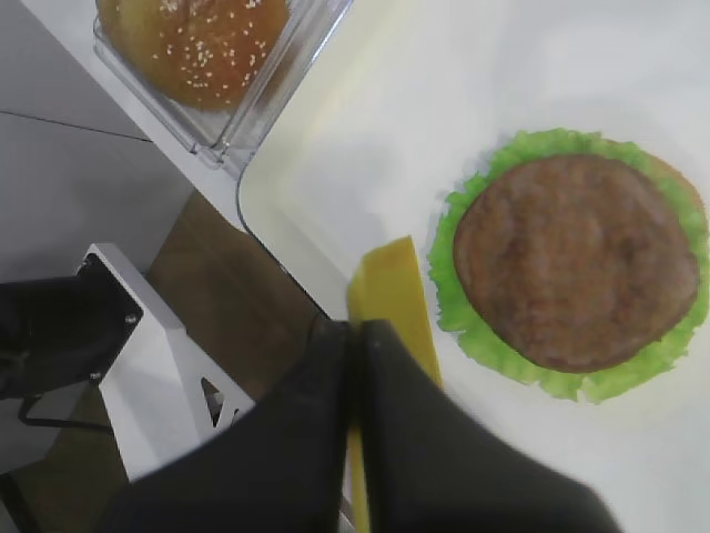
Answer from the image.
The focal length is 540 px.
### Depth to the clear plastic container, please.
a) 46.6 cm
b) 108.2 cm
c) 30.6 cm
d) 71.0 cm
c

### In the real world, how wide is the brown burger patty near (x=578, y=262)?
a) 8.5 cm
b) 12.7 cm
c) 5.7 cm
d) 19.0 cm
a

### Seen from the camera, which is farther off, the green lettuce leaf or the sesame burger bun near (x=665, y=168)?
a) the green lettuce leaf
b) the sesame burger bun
a

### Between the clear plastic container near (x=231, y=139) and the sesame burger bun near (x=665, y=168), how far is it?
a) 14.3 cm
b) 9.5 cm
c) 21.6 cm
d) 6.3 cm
c

